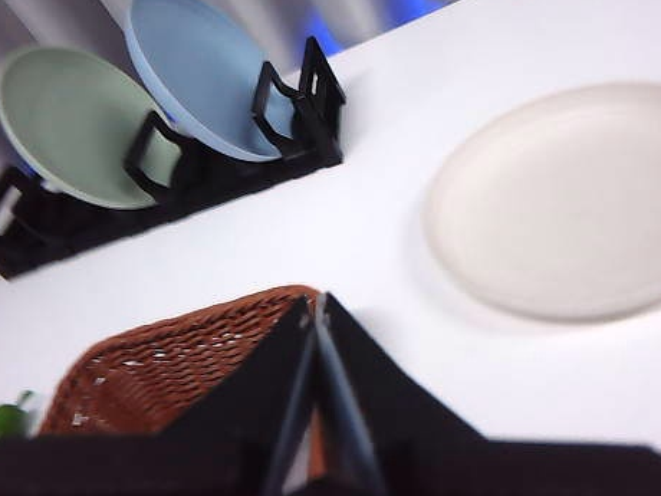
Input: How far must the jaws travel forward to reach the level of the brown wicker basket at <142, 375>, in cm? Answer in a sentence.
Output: In the gripper's forward direction, the gap from the tips to the brown wicker basket at <142, 375> measures 23.2 cm.
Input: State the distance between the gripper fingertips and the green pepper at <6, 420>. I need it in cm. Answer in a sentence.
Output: From the fingertips, the distance to the green pepper at <6, 420> comes to 40.7 cm.
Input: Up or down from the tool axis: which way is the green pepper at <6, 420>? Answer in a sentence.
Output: For pointing at the green pepper at <6, 420>, the required vertical shift in the end effector's frame is down.
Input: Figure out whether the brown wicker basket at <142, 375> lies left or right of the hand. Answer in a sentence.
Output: Measured against the claw, the brown wicker basket at <142, 375> lies left.
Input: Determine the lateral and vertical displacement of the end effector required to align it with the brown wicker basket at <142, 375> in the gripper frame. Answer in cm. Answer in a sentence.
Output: The in-plane displacement from the gripper axis to the brown wicker basket at <142, 375> amounts to 11.1 cm to the left and 19.3 cm down.
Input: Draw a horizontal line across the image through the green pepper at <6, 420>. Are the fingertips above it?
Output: Yes.
